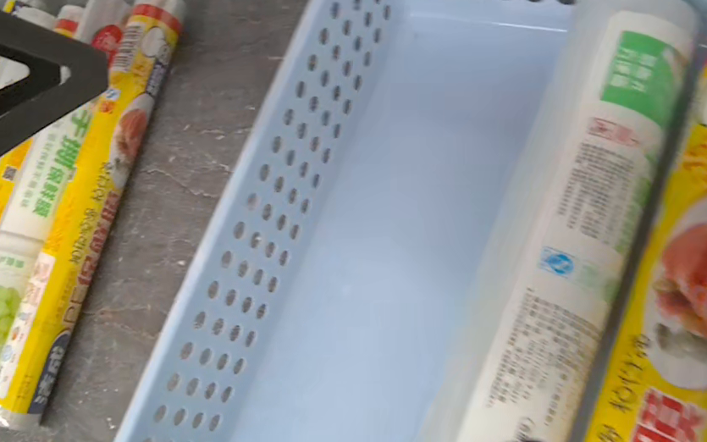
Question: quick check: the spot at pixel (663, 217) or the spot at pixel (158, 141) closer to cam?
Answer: spot at pixel (663, 217)

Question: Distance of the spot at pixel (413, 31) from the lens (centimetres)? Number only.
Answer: 35.7

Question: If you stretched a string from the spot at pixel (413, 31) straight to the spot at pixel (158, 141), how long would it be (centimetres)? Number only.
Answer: 19.3

